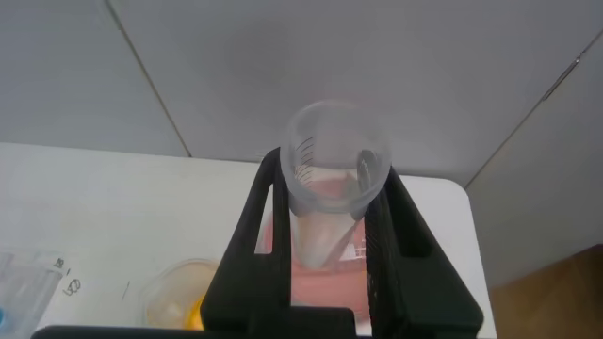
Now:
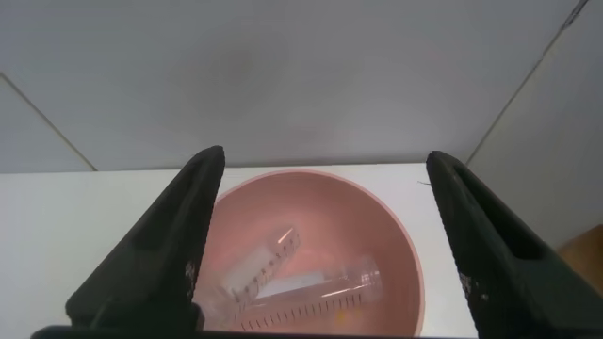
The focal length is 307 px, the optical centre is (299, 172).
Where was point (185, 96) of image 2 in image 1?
[264, 118]
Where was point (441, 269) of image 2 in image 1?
hidden
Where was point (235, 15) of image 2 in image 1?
[308, 77]
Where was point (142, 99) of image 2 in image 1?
[234, 117]
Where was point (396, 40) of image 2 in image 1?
[413, 98]
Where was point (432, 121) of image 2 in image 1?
[438, 149]
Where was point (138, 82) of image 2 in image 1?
[235, 107]
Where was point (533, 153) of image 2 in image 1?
[518, 179]
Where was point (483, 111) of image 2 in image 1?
[477, 146]
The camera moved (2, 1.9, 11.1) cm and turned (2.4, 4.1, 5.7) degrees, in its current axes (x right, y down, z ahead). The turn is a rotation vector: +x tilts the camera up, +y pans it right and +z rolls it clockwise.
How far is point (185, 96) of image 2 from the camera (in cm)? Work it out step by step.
Match in image 1: (264, 118)
Lens distortion: small
Without the rotation = (264, 118) rotated by (-2.4, -4.1, -5.7) degrees = (237, 135)
Disparity in x = 237 - 185 = 52 px
Pixels from centre = 237 - 299 = -62 px
Depth = (focal length * move right - pixels from centre * move ahead) / disparity = (307 * 2 - (-62) * 11.1) / 52 = (614 - (-688.2)) / 52 = 1302.2 / 52 = 25.0 cm
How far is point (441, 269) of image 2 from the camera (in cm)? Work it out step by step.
Match in image 1: hidden, so can't triangulate
Depth by eye: about 25.6 cm
